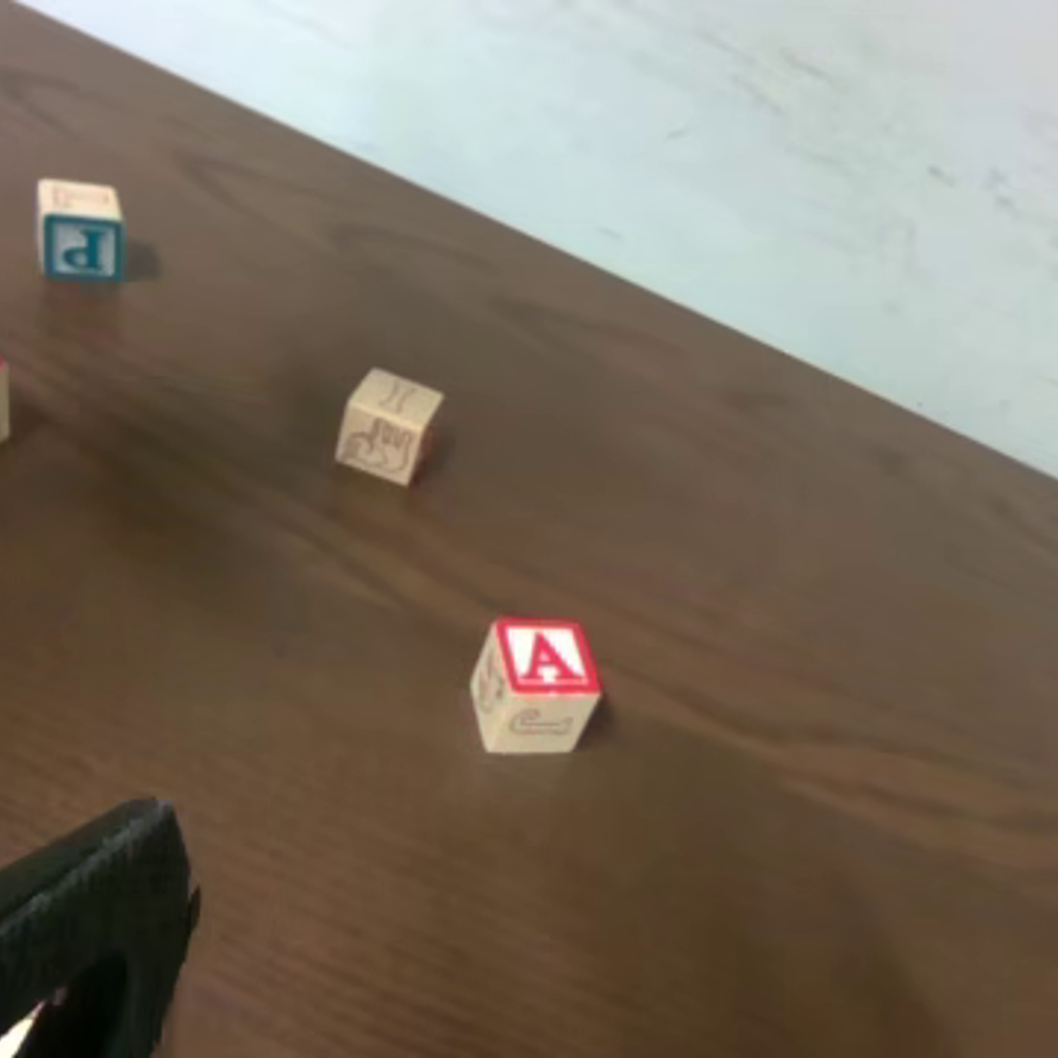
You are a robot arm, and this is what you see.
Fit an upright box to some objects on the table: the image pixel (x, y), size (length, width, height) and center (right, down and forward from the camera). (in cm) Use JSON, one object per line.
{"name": "wooden letter block", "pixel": [536, 686], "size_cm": [3.2, 2.9, 3.0], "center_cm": [0.0, 5.1, 30.3]}

